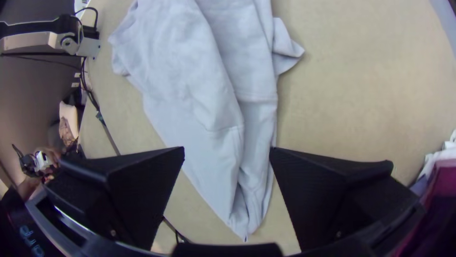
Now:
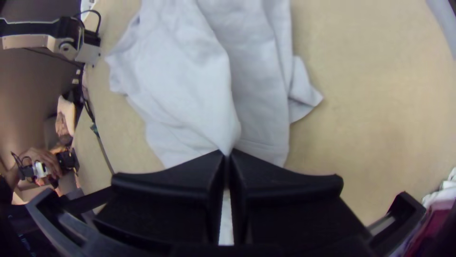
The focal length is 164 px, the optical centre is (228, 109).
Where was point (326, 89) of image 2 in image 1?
[308, 44]
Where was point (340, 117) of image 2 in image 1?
[325, 68]
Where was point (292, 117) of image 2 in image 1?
[279, 69]
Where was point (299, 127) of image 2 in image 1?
[287, 79]
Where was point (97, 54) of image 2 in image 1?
[97, 47]
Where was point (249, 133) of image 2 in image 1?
[241, 84]
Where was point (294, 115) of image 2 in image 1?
[280, 67]
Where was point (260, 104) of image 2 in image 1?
[247, 58]
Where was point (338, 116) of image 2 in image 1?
[323, 67]
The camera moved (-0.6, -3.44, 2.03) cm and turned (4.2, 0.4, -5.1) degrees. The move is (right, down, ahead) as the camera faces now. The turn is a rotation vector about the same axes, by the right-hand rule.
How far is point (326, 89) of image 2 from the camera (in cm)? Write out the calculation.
Match in image 1: (308, 44)
Lens distortion: too large to triangulate
Depth by eye ≈ 15.2 cm
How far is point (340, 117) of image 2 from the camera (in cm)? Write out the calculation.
Match in image 1: (325, 68)
Lens distortion: too large to triangulate
Depth by eye ≈ 14.7 cm
